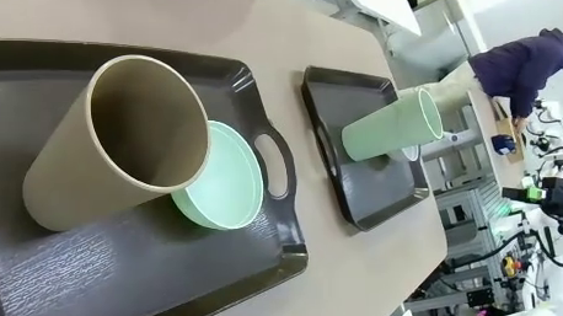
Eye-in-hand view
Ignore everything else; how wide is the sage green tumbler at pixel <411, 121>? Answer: To grasp the sage green tumbler at pixel <411, 121>, the gripper must open about 7.3 cm.
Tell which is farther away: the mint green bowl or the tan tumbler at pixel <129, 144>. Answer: Between the mint green bowl and the tan tumbler at pixel <129, 144>, the more distant from the lens is the mint green bowl.
